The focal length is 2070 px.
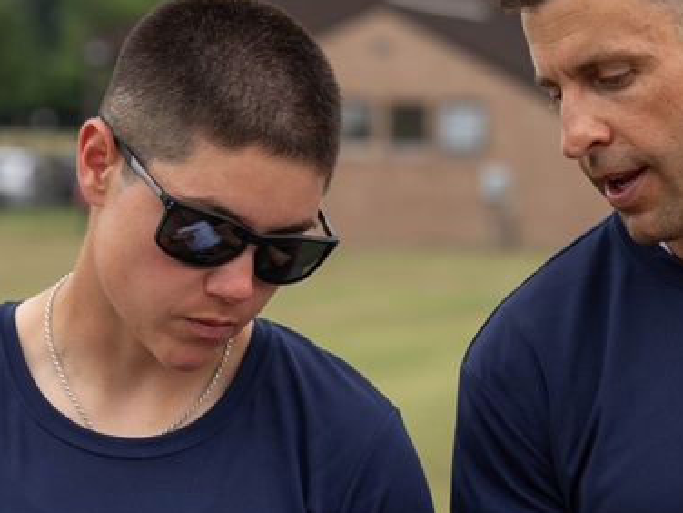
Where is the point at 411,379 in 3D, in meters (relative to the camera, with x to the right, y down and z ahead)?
(0.72, 1.27, 21.46)

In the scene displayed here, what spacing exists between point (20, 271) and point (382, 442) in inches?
1433

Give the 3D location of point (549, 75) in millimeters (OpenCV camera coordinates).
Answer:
(326, -283, 3250)

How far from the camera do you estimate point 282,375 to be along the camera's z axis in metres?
3.39

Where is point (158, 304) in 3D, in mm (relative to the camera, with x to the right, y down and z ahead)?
(-288, 77, 3316)

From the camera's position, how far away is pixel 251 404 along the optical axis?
3355mm

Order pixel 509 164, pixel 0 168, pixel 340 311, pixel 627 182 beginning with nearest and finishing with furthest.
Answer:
pixel 627 182, pixel 340 311, pixel 509 164, pixel 0 168

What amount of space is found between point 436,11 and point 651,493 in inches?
2093

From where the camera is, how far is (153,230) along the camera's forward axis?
3.32 meters

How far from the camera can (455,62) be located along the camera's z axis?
2046 inches

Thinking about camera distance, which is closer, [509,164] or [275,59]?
[275,59]

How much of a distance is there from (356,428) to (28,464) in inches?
20.5

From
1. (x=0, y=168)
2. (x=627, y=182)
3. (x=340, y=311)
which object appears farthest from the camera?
(x=0, y=168)

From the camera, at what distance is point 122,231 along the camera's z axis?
132 inches

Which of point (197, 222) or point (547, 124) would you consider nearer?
point (197, 222)

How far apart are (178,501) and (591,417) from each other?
661 millimetres

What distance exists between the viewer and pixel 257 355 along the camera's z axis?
3420mm

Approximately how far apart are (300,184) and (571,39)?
1.61 feet

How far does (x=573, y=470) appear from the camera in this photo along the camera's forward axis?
3.24 m

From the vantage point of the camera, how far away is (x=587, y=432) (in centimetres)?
322

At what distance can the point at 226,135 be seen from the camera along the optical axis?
331cm

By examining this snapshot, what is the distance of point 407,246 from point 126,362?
47.4 m

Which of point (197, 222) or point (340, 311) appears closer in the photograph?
point (197, 222)
